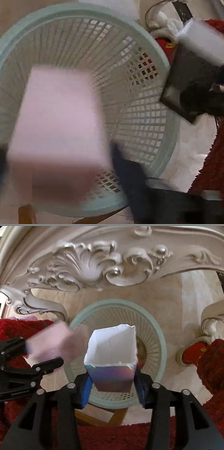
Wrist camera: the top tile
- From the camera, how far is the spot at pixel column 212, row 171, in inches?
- 7.9in.
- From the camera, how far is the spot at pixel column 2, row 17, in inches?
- 14.1in.
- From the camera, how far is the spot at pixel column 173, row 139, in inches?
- 10.0in.
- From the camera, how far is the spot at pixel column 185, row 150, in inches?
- 24.1in.
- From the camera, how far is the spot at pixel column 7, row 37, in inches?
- 6.6in.
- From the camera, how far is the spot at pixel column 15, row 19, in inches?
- 14.7in.
